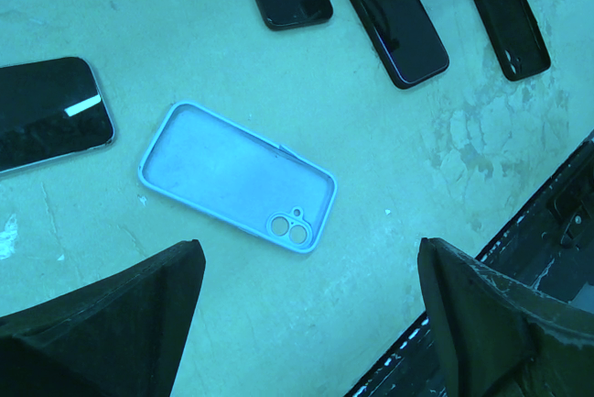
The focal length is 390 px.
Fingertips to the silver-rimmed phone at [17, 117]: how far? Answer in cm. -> ~24.6 centimetres
